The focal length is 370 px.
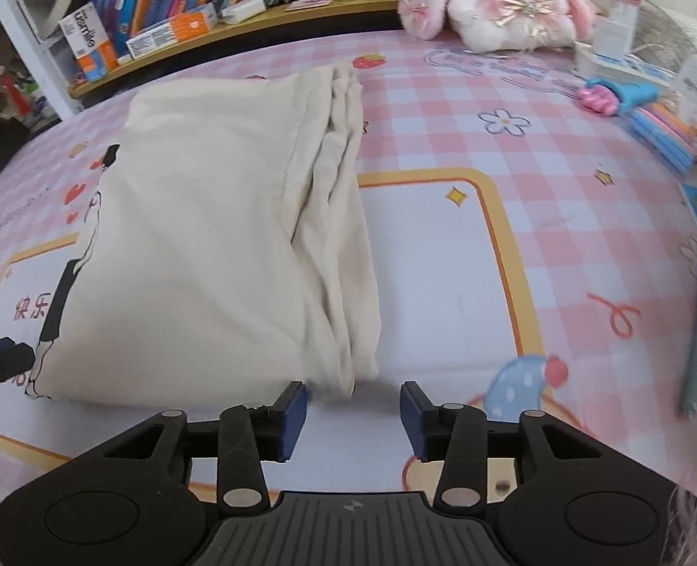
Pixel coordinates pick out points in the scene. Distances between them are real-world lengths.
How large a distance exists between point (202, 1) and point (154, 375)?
0.586 m

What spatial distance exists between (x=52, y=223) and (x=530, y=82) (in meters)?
0.524

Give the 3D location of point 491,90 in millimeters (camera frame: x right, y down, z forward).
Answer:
(133, -183, 298)

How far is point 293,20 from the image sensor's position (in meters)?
0.420

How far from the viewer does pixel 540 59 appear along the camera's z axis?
0.331m

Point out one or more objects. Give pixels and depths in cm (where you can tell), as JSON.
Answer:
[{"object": "tabletop", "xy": [442, 279], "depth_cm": 19.8}, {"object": "pen", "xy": [696, 329]}]

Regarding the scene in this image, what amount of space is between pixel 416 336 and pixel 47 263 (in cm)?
34.1

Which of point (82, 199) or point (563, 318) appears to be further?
point (82, 199)

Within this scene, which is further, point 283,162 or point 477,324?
point 283,162

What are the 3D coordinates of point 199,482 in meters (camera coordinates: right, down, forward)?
(-0.075, 0.100, 0.157)

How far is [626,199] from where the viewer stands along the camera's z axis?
0.210m

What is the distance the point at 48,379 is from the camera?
178mm

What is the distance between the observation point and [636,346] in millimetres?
157

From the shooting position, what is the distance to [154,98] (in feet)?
1.049

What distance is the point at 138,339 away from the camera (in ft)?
0.534

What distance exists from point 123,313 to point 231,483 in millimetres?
152

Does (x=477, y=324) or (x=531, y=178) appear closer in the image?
(x=477, y=324)

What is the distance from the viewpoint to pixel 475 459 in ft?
0.219
